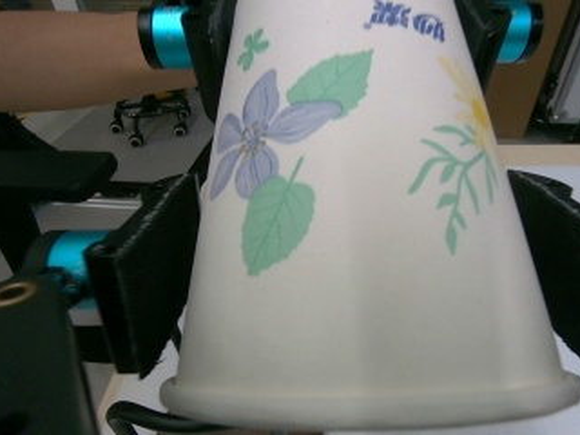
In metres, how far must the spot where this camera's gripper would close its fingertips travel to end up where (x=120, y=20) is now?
0.247

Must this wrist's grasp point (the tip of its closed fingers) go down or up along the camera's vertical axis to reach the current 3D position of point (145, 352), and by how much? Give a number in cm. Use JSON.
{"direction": "down", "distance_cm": 1.7}

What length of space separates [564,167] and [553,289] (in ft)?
1.697

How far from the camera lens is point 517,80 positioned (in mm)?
1783

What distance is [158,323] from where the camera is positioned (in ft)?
0.264

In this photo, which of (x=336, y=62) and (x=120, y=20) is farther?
(x=120, y=20)

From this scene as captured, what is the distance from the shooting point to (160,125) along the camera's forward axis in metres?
2.313

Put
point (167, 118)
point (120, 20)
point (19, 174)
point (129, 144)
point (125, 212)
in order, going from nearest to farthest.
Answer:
point (120, 20) < point (19, 174) < point (125, 212) < point (129, 144) < point (167, 118)

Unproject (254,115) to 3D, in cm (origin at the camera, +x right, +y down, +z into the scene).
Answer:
(-0.5, -1.6, 6.1)

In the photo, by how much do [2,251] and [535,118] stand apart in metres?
2.309

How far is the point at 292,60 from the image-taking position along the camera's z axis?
61 millimetres

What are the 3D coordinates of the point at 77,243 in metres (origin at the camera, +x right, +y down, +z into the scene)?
(-0.043, 0.005, 0.082)

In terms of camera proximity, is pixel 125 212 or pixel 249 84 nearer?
pixel 249 84

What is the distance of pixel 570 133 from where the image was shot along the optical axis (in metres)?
1.904

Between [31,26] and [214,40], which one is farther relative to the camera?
[31,26]

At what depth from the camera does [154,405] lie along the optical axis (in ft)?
0.930

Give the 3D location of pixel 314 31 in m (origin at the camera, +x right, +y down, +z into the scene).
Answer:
(0.004, -0.029, 0.061)

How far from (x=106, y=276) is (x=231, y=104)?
0.117 feet

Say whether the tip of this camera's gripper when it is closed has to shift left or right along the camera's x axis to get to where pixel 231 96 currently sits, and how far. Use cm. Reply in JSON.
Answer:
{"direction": "left", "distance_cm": 2.7}

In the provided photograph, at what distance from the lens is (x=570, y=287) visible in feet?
0.244

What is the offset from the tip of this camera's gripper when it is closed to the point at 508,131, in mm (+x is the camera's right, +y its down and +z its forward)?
(1110, -453, 1837)

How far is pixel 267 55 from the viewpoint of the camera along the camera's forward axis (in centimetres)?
6.3

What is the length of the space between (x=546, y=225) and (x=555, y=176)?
1.602ft

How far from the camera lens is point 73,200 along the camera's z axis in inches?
18.49

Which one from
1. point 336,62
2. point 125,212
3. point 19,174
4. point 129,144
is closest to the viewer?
point 336,62

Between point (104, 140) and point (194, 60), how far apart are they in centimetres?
237.5

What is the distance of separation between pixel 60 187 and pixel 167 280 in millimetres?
451
